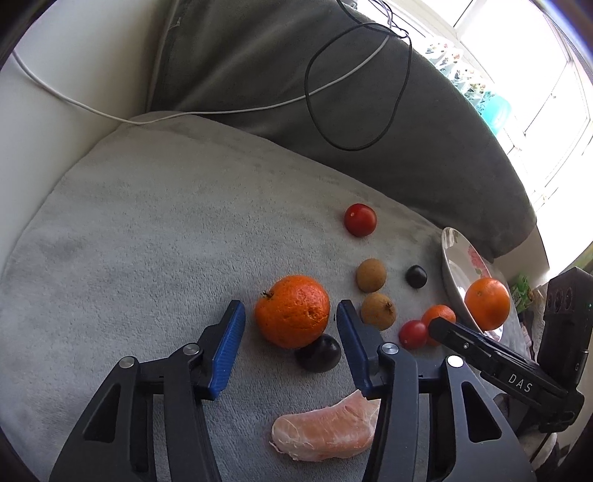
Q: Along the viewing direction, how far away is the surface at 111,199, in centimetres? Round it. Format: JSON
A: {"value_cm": 12}
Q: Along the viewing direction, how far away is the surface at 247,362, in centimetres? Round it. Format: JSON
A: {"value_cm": 11}
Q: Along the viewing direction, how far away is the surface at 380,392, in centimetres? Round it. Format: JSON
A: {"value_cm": 6}
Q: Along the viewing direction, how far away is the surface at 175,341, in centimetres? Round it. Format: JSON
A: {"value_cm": 10}
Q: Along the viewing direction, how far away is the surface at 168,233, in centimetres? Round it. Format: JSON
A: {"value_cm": 13}
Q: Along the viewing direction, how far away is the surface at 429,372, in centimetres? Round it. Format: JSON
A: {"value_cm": 6}
